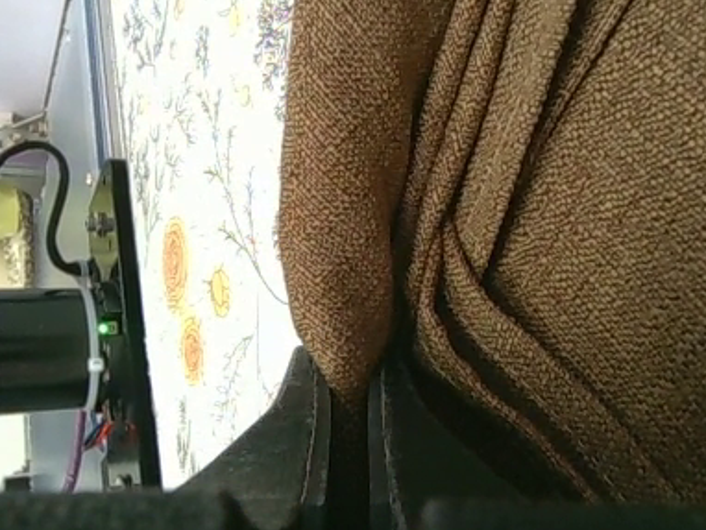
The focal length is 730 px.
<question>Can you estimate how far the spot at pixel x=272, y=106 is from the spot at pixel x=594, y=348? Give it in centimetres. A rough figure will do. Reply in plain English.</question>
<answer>The spot at pixel x=594, y=348 and the spot at pixel x=272, y=106 are 14 cm apart.</answer>
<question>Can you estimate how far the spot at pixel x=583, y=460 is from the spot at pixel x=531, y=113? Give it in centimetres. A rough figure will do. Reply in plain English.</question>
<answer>The spot at pixel x=531, y=113 and the spot at pixel x=583, y=460 are 5 cm apart.</answer>
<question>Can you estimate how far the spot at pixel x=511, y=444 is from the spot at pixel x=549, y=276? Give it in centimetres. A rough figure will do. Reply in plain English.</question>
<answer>The spot at pixel x=549, y=276 and the spot at pixel x=511, y=444 are 3 cm apart.</answer>
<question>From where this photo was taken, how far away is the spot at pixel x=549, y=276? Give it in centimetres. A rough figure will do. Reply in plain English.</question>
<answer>From where the picture was taken, the spot at pixel x=549, y=276 is about 11 cm away.</answer>
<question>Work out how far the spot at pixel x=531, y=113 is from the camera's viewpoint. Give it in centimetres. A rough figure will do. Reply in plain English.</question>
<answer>Seen from the camera, the spot at pixel x=531, y=113 lies at a depth of 11 cm.</answer>
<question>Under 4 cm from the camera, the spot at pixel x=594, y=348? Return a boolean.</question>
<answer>false</answer>
